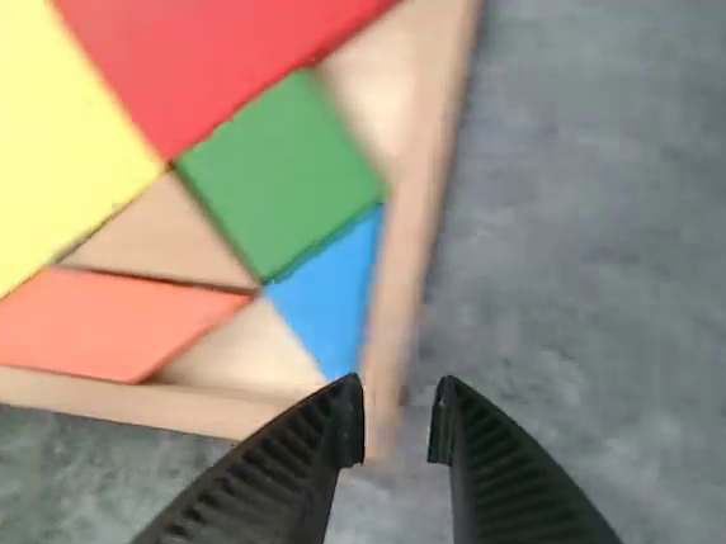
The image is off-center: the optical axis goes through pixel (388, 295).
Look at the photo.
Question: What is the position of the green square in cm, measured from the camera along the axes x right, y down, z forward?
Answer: (-2.7, -3.1, 14.7)

